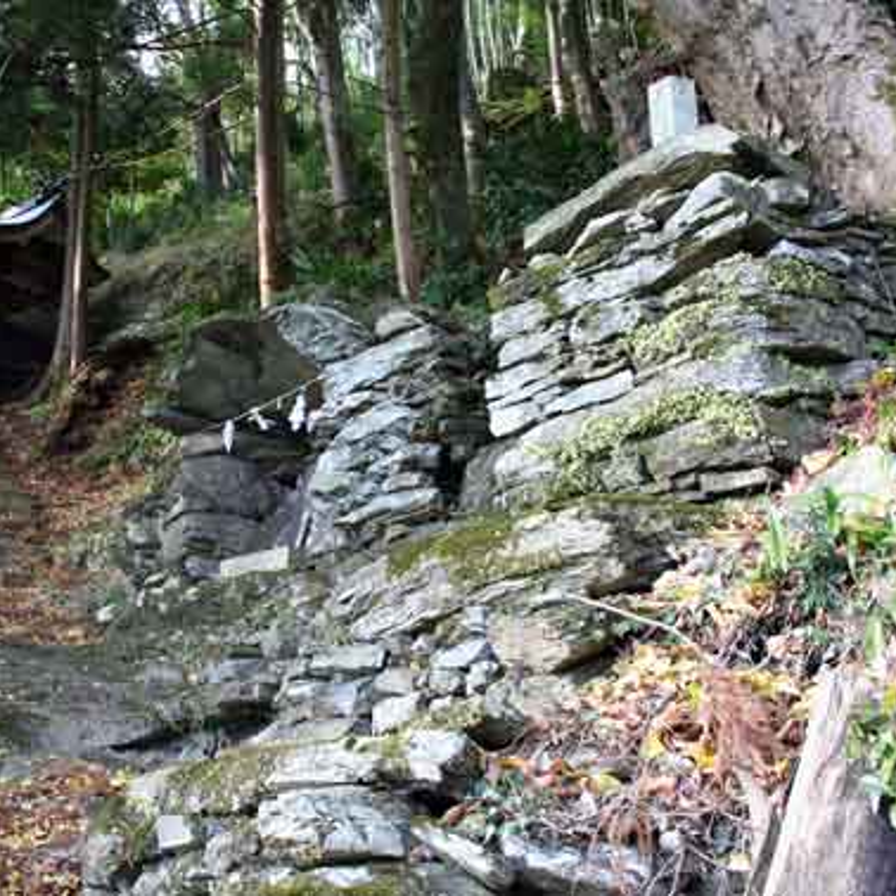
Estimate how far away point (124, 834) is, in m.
4.43
